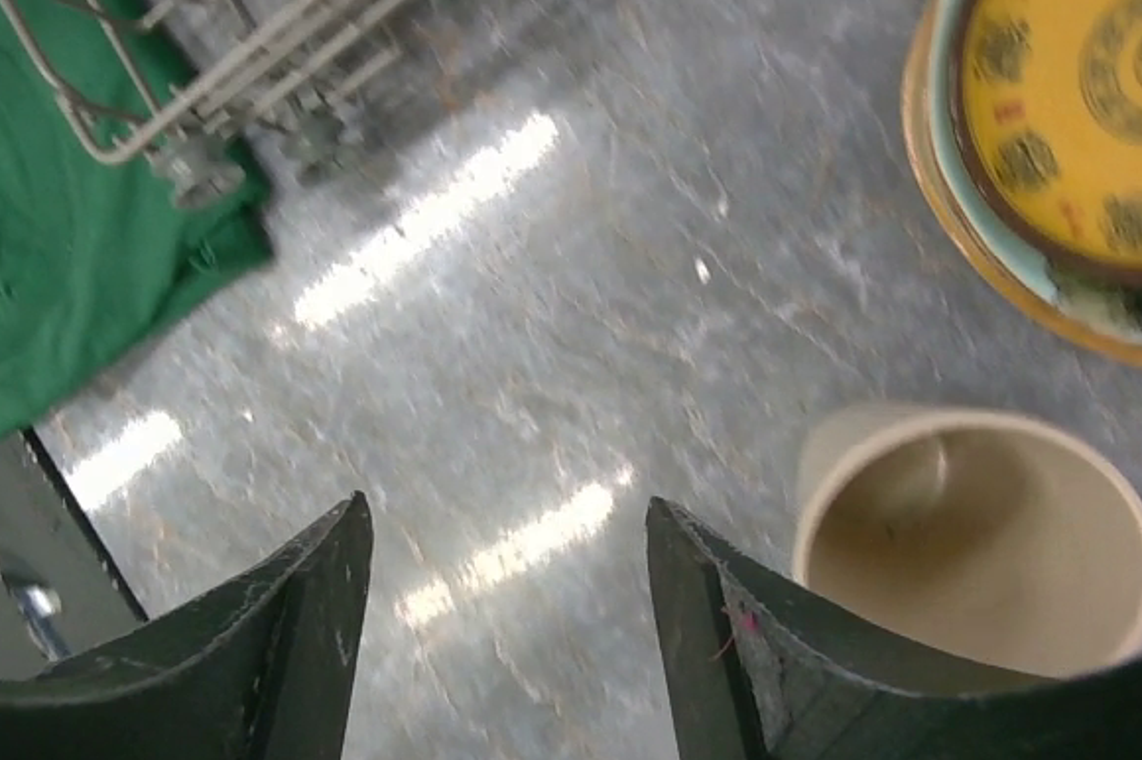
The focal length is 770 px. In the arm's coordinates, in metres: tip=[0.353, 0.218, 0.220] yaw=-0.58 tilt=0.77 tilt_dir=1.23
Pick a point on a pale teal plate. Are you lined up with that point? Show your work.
Pale teal plate: at (940, 93)
Where the gripper would land if it went straight down: (615, 404)
Offset right in the picture ≈ 0.117 m
Offset up in the picture ≈ 0.116 m
Picture right, in the arm's axes = (cos(yaw), sin(yaw)) = (cos(-0.58), sin(-0.58)) = (0.836, -0.548)
Picture up, in the arm's axes = (-sin(yaw), cos(yaw)) = (0.548, 0.836)
Move = offset right · picture right + offset up · picture up = 0.117 · (0.836, -0.548) + 0.116 · (0.548, 0.836) = (0.161, 0.033) m
Target = tip + move = (0.353, 0.218) + (0.161, 0.033) = (0.514, 0.251) m
Length of the move = √(0.161² + 0.033²) = 0.164 m
Lined up (within 0.02 m)? 0.164 ≥ 0.02, so no
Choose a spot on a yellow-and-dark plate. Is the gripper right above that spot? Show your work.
Yellow-and-dark plate: at (1054, 119)
Where the gripper would land if it went straight down: (615, 404)
Offset right in the picture ≈ 0.156 m
Offset up in the picture ≈ 0.107 m
Picture right, in the arm's axes = (cos(yaw), sin(yaw)) = (cos(-0.58), sin(-0.58)) = (0.836, -0.548)
Picture up, in the arm's axes = (-sin(yaw), cos(yaw)) = (0.548, 0.836)
Move = offset right · picture right + offset up · picture up = 0.156 · (0.836, -0.548) + 0.107 · (0.548, 0.836) = (0.189, 0.004) m
Target = tip + move = (0.353, 0.218) + (0.189, 0.004) = (0.542, 0.222) m
Length of the move = √(0.189² + 0.004²) = 0.189 m
Lined up (within 0.02 m)? 0.189 ≥ 0.02, so no
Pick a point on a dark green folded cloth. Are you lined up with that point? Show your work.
Dark green folded cloth: at (69, 237)
Where the gripper would land if it went straight down: (615, 404)
Offset right in the picture ≈ -0.268 m
Offset up in the picture ≈ 0.081 m
Picture right, in the arm's axes = (cos(yaw), sin(yaw)) = (cos(-0.58), sin(-0.58)) = (0.836, -0.548)
Picture up, in the arm's axes = (-sin(yaw), cos(yaw)) = (0.548, 0.836)
Move = offset right · picture right + offset up · picture up = -0.268 · (0.836, -0.548) + 0.081 · (0.548, 0.836) = (-0.180, 0.215) m
Target = tip + move = (0.353, 0.218) + (-0.180, 0.215) = (0.173, 0.433) m
Length of the move = √((-0.180)² + 0.215²) = 0.280 m
Lined up (within 0.02 m)? 0.280 ≥ 0.02, so no
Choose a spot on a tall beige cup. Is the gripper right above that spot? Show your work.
Tall beige cup: at (975, 532)
Where the gripper would land if it went straight down: (615, 404)
Offset right in the picture ≈ 0.139 m
Offset up in the picture ≈ -0.043 m
Picture right, in the arm's axes = (cos(yaw), sin(yaw)) = (cos(-0.58), sin(-0.58)) = (0.836, -0.548)
Picture up, in the arm's axes = (-sin(yaw), cos(yaw)) = (0.548, 0.836)
Move = offset right · picture right + offset up · picture up = 0.139 · (0.836, -0.548) + (-0.043) · (0.548, 0.836) = (0.093, -0.112) m
Target = tip + move = (0.353, 0.218) + (0.093, -0.112) = (0.446, 0.106) m
Length of the move = √(0.093² + (-0.112)²) = 0.146 m
Lined up (within 0.02 m)? 0.146 ≥ 0.02, so no
